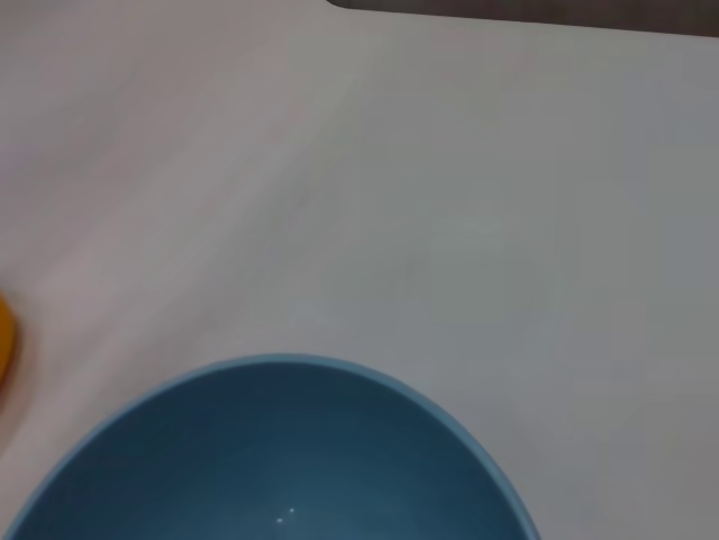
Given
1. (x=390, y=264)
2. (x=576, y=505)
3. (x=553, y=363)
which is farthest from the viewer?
(x=390, y=264)

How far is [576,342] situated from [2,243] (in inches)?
13.45

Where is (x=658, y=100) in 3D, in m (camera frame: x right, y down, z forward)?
(0.171, -0.100, 0.402)

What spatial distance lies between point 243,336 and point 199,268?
61 millimetres

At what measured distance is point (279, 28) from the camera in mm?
557

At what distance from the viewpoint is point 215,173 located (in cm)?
43.2

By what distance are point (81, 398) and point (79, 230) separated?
0.132 metres

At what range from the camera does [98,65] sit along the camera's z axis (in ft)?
1.866

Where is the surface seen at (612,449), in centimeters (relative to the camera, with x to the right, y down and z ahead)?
(9.3, 6.7, 26.0)

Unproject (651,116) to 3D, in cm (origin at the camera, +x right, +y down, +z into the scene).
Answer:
(16.3, -8.9, 39.4)

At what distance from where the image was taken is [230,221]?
396 mm

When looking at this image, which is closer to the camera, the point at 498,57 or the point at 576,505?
the point at 576,505

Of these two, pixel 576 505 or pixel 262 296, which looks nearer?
pixel 576 505

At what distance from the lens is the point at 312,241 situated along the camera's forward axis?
14.62 inches

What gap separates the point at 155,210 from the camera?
0.416 metres

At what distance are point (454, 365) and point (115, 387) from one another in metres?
0.161

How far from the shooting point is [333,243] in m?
0.367

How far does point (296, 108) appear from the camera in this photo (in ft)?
1.536

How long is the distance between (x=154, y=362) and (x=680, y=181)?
280 millimetres

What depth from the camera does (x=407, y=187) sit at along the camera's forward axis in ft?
1.277

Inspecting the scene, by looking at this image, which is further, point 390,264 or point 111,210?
point 111,210

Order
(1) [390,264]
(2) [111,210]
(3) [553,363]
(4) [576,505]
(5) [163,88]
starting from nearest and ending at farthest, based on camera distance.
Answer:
1. (4) [576,505]
2. (3) [553,363]
3. (1) [390,264]
4. (2) [111,210]
5. (5) [163,88]

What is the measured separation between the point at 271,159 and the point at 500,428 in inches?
9.33
